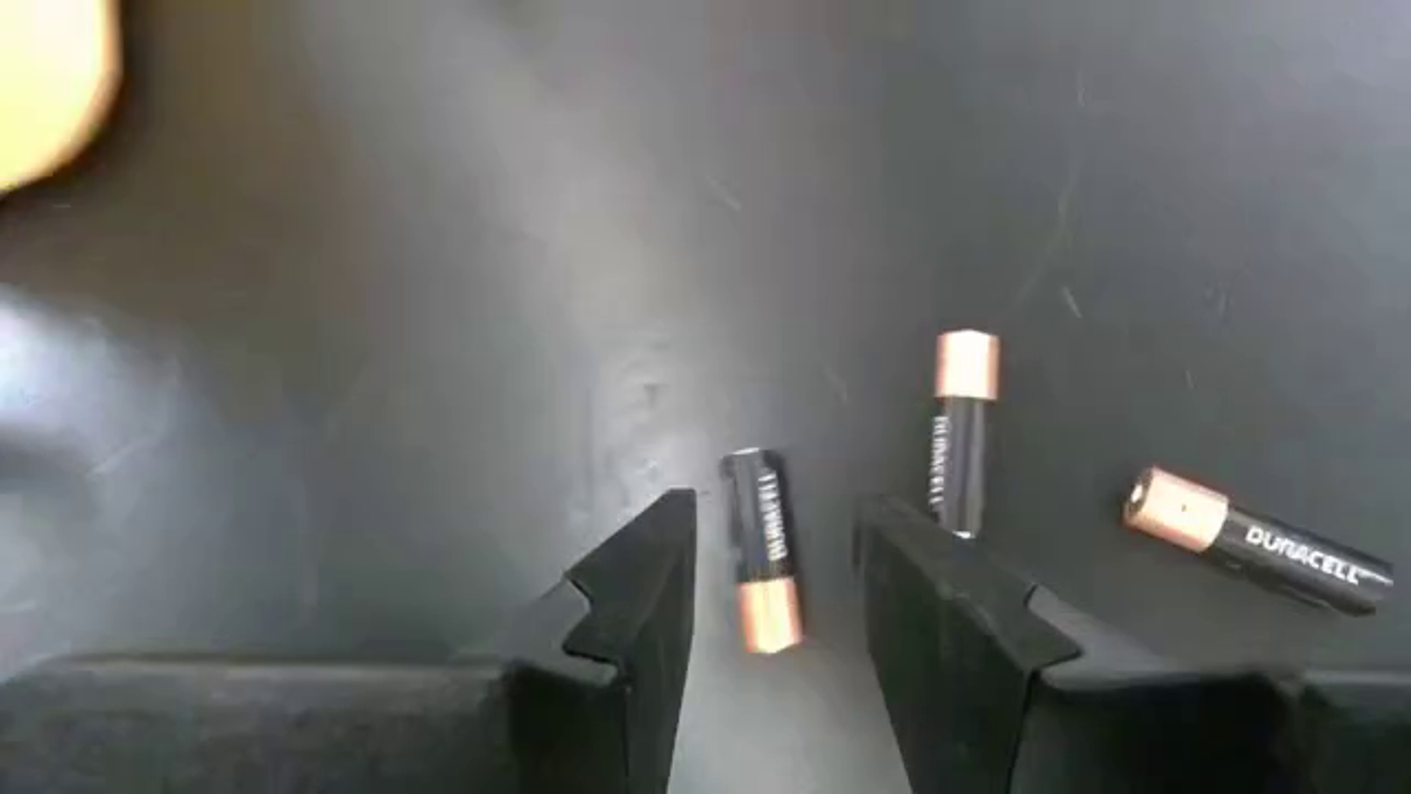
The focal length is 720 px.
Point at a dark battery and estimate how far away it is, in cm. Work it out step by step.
Pixel: (1306, 565)
Edge pixels: (1246, 576), (1270, 519)
Size in the image = √((1270 - 1246)² + (576 - 519)²) = 62 px
Physical size ≈ 1.3 cm
Depth = focal length × physical size / size in the image = 720 × 1.3 / 62 = 15.1 cm
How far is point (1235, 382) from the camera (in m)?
0.164
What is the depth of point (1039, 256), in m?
0.180
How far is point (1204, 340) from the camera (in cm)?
16.7
